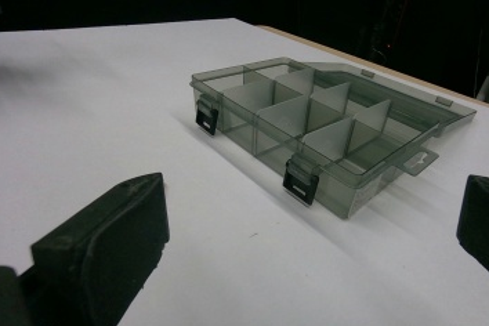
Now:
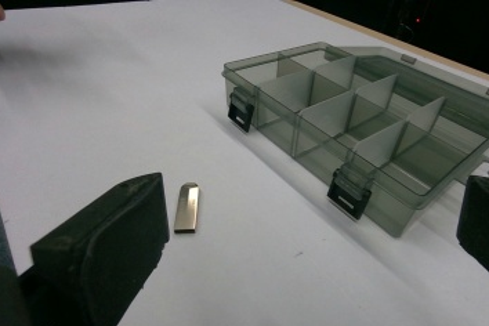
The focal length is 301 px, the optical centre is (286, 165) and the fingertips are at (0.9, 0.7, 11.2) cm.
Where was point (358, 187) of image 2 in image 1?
[306, 173]
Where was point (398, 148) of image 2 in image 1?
[350, 145]
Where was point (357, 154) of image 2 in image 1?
[305, 144]
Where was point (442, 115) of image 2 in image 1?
[391, 117]
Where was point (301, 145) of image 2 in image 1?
[261, 143]
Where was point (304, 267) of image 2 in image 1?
[258, 245]
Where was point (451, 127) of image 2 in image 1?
[398, 127]
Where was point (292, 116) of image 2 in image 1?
[250, 116]
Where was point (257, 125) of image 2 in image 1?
[223, 129]
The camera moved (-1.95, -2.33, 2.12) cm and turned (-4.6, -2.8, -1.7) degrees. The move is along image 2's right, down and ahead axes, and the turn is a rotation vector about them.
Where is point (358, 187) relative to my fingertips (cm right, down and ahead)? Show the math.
In image 1: (306, 173)
Lens distortion: small
Without the rotation = (306, 173) rotated by (4.6, 2.8, 1.7) degrees = (321, 150)
Disparity in x = 321 − 358 = -37 px
Pixels from centre = 321 − 286 = 35 px
Depth = (focal length × move right − pixels from centre × move ahead) / disparity = (301 × (-1.95) − 35 × 2.12) / (-37) = (-586.95 − 74.2) / (-37) = -661.15 / (-37) = 17.9 cm
Right of the camera = (x − centre x) × depth / focal length = (358 − 286) × 17.9 / 301 = 4.3 cm
Down from the camera = (y − centre y) × depth / focal length = (187 − 165) × 17.9 / 301 = 1.3 cm
From the fingertips = (right, down, depth) − fingertips = (4.3, 1.3, 17.9) − (0.9, 0.7, 11.2) = (3.4, 0.6, 6.7) cm
Would closing now pinch that exact spot? no
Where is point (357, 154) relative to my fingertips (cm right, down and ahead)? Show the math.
In image 1: (305, 144)
Lens distortion: small
Without the rotation = (305, 144) rotated by (4.6, 2.8, 1.7) degrees = (321, 120)
Disparity in x = 321 − 357 = -36 px
Pixels from centre = 321 − 286 = 35 px
Depth = (focal length × move right − pixels from centre × move ahead) / disparity = (301 × (-1.95) − 35 × 2.12) / (-36) = (-586.95 − 74.2) / (-36) = -661.15 / (-36) = 18.4 cm
Right of the camera = (x − centre x) × depth / focal length = (357 − 286) × 18.4 / 301 = 4.3 cm
Down from the camera = (y − centre y) × depth / focal length = (154 − 165) × 18.4 / 301 = -0.7 cm
From the fingertips = (right, down, depth) − fingertips = (4.3, -0.7, 18.4) − (0.9, 0.7, 11.2) = (3.4, -1.4, 7.2) cm
Would closing now pinch that exact spot? no
